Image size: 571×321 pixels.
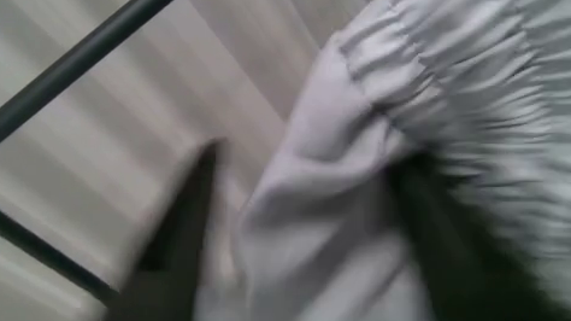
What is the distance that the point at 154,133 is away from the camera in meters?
1.027

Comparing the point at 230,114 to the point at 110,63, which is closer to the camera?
the point at 110,63

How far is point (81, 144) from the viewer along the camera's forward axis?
0.965m

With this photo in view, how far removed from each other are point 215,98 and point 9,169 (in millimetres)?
535

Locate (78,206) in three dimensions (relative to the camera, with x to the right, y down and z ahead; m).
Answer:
(-0.555, 0.125, 1.023)

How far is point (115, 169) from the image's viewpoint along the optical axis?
1026mm

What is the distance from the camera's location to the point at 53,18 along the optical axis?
81.4 cm

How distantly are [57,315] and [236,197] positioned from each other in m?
0.641

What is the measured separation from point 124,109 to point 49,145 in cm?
20.1

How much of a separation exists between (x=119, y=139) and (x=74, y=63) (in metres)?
0.548

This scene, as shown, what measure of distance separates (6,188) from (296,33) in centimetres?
83.5

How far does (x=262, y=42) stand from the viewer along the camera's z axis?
3.352 ft

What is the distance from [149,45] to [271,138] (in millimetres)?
422

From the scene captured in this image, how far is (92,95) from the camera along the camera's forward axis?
3.045 feet

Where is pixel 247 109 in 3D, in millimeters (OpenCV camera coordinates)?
(-106, -144, 1093)

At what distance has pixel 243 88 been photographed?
1061 millimetres

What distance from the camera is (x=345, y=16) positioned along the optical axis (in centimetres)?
106.7

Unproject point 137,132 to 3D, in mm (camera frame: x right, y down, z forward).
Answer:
(-386, -75, 1007)

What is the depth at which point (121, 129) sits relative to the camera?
0.988 meters
